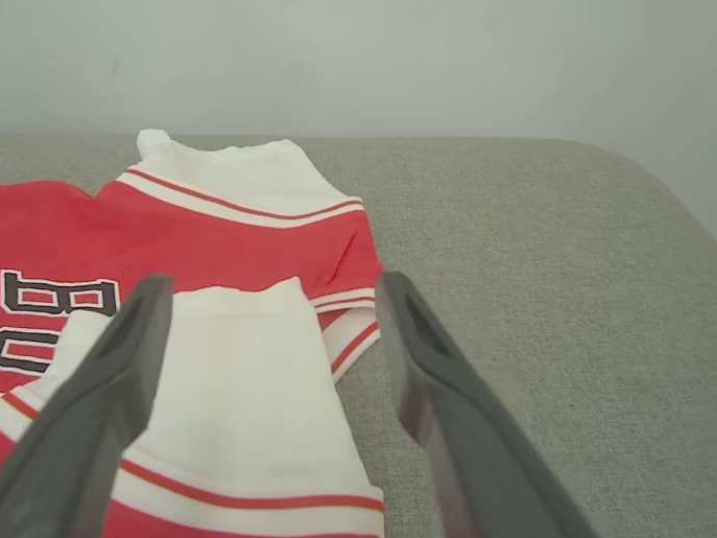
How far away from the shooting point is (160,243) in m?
0.284

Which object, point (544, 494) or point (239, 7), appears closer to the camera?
point (544, 494)

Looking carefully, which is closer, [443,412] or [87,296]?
[443,412]

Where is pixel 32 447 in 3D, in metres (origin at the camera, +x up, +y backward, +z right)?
(-0.024, -0.064, -0.044)

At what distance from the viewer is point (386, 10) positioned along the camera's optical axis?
49.8cm

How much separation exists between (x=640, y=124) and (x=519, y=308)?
1.407 ft

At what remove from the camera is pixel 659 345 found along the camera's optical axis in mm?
290

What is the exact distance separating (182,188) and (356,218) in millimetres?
110

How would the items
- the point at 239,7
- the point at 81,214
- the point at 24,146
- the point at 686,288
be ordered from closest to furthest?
the point at 81,214
the point at 686,288
the point at 24,146
the point at 239,7

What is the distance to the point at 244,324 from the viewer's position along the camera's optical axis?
0.786 feet

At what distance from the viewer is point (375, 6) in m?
0.494

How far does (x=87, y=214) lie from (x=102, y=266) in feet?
0.136

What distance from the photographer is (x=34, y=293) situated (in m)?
0.248

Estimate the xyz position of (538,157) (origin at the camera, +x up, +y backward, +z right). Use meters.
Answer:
(0.090, -0.432, 0.142)

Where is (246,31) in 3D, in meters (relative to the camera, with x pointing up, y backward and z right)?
(0.232, -0.493, -0.109)

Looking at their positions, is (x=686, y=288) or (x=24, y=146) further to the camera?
(x=24, y=146)

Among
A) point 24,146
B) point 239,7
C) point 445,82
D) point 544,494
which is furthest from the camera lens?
point 445,82

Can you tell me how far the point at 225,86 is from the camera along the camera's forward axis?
0.525 metres

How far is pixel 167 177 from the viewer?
1.028 feet

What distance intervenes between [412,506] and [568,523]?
0.156m

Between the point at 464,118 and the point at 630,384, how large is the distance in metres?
0.385

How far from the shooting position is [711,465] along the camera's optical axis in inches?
9.55
